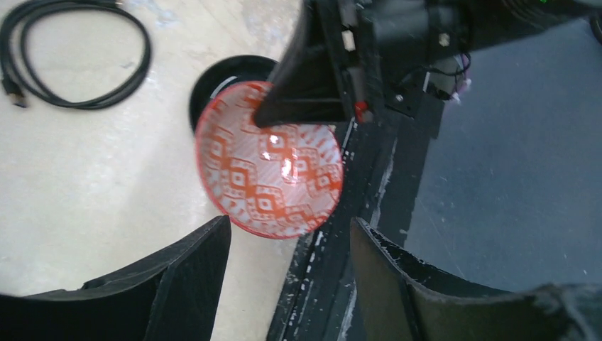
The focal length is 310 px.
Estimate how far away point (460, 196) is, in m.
0.43
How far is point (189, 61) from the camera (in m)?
0.37
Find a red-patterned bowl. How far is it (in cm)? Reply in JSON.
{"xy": [270, 168], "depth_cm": 26.4}
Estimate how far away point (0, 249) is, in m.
0.28
